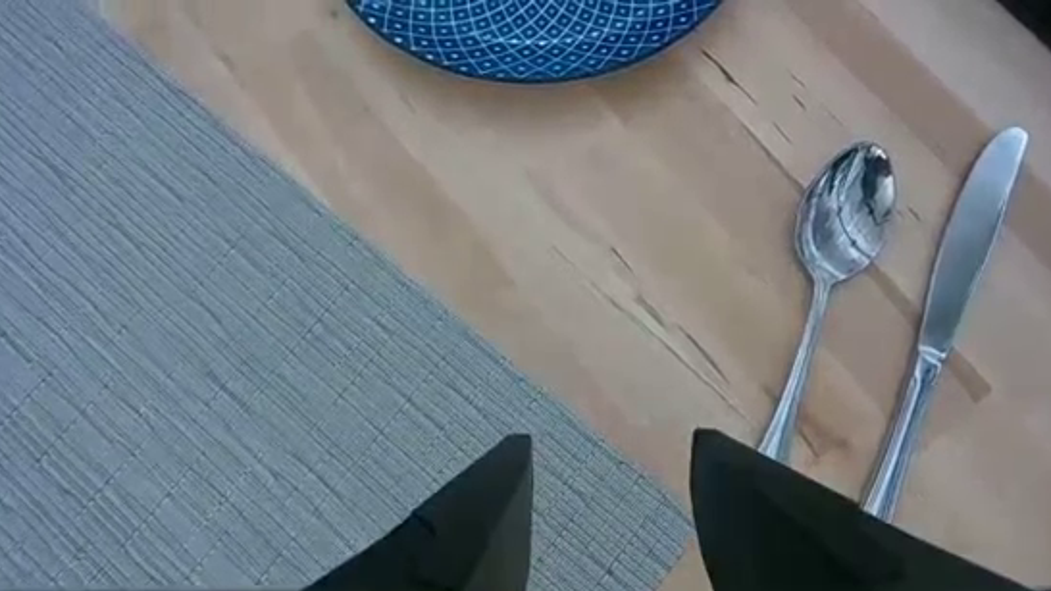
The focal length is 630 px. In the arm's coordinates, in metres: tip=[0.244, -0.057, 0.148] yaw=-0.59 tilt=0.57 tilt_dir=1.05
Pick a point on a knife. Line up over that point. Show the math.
Knife: pixel (978, 212)
Spot straight below the gripper: (591, 472)
Error right in the image ≈ 0.175 m
Error up in the image ≈ 0.112 m
Image right, in the arm's axes = (cos(yaw), sin(yaw)) = (cos(-0.59), sin(-0.59)) = (0.831, -0.556)
Image up, in the arm's axes = (-sin(yaw), cos(yaw)) = (0.556, 0.831)
Move = error right × image right + error up × image up = 0.175 × (0.831, -0.556) + 0.112 × (0.556, 0.831) = (0.208, -0.004) m
Target = tip + move = (0.244, -0.057) + (0.208, -0.004) = (0.452, -0.061) m
Distance to move = √(0.208² + (-0.004)²) = 0.208 m
Lined up before moving (within 0.02 m)? 0.208 ≥ 0.02, so no
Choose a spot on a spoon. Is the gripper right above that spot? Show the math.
Spoon: pixel (845, 208)
Spot straight below the gripper: (591, 472)
Error right in the image ≈ 0.110 m
Error up in the image ≈ 0.109 m
Image right, in the arm's axes = (cos(yaw), sin(yaw)) = (cos(-0.59), sin(-0.59)) = (0.831, -0.556)
Image up, in the arm's axes = (-sin(yaw), cos(yaw)) = (0.556, 0.831)
Move = error right × image right + error up × image up = 0.110 × (0.831, -0.556) + 0.109 × (0.556, 0.831) = (0.152, 0.029) m
Target = tip + move = (0.244, -0.057) + (0.152, 0.029) = (0.396, -0.028) m
Distance to move = √(0.152² + 0.029²) = 0.155 m
Lined up (within 0.02 m)? 0.155 ≥ 0.02, so no
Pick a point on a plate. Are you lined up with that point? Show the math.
Plate: pixel (491, 39)
Spot straight below the gripper: (591, 472)
Error right in the image ≈ -0.043 m
Error up in the image ≈ 0.196 m
Image right, in the arm's axes = (cos(yaw), sin(yaw)) = (cos(-0.59), sin(-0.59)) = (0.831, -0.556)
Image up, in the arm's axes = (-sin(yaw), cos(yaw)) = (0.556, 0.831)
Move = error right × image right + error up × image up = -0.043 × (0.831, -0.556) + 0.196 × (0.556, 0.831) = (0.073, 0.187) m
Target = tip + move = (0.244, -0.057) + (0.073, 0.187) = (0.317, 0.130) m
Distance to move = √(0.073² + 0.187²) = 0.201 m
Lined up (within 0.02 m)? 0.201 ≥ 0.02, so no
